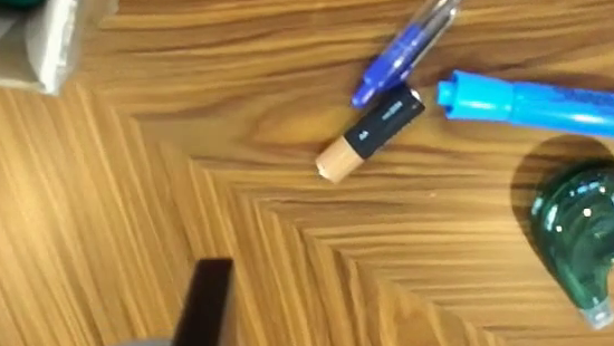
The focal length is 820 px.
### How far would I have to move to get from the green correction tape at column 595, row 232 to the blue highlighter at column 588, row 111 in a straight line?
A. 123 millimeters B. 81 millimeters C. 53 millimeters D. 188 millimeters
C.

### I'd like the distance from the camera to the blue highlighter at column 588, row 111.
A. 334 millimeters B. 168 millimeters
A.

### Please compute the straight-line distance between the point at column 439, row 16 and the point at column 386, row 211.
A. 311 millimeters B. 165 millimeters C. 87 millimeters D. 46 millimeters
C.

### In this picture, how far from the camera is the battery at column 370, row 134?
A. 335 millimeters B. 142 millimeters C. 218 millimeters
A.

